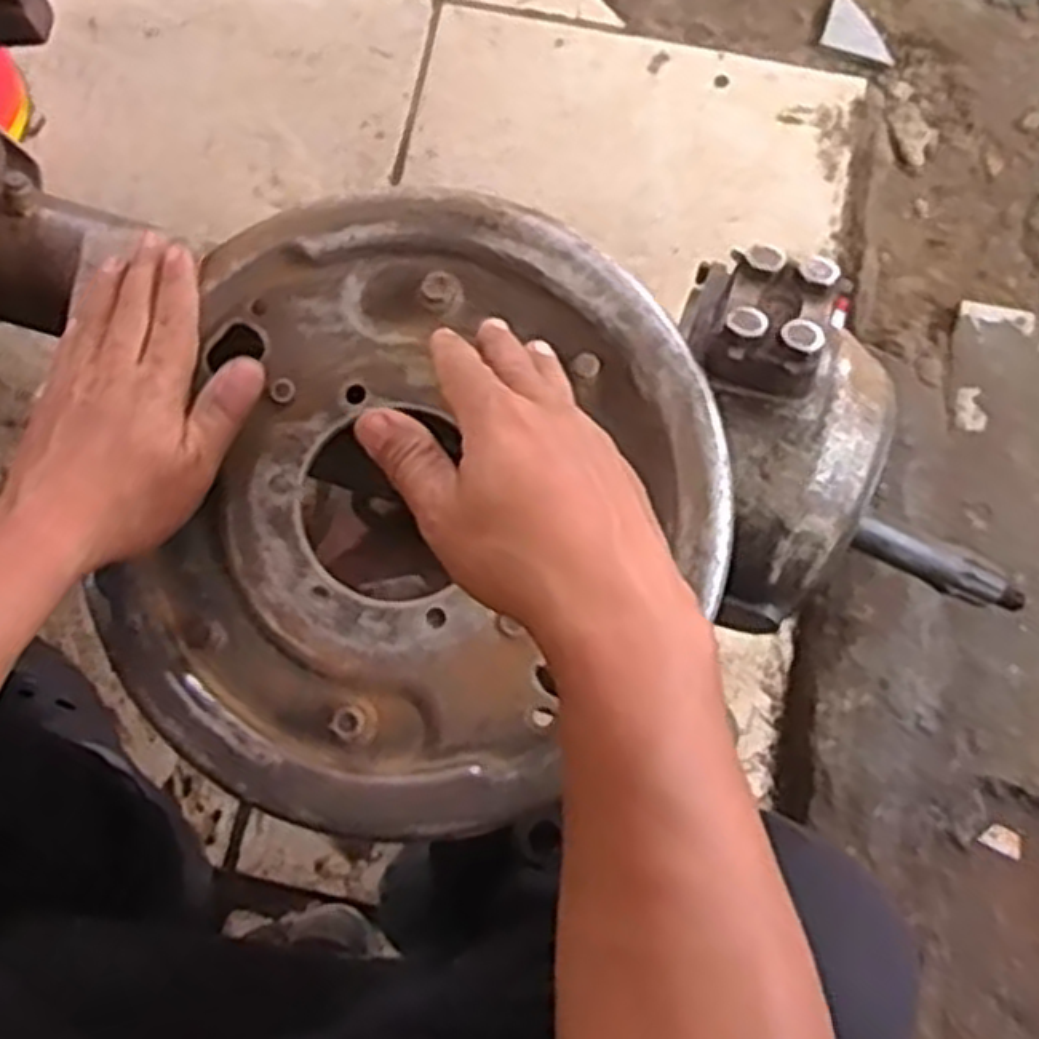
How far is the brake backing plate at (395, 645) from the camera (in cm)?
50.1
